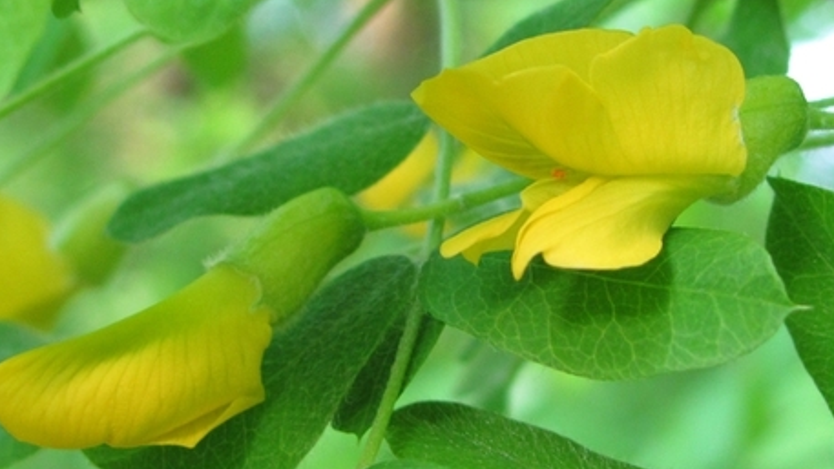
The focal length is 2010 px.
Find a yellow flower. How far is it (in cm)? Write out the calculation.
Location: (179, 343)
Edge pixels: (19, 438), (362, 227)
Apparent span = √((362 - 19)² + (438 - 227)²) = 403 px
Real span ≈ 2.2 cm
Depth = focal length · real span / apparent span = 2010 · 2.2 / 403 = 11.0 cm
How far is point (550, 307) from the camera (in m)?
0.11
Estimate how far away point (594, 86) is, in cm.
10.5
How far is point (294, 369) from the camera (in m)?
0.12
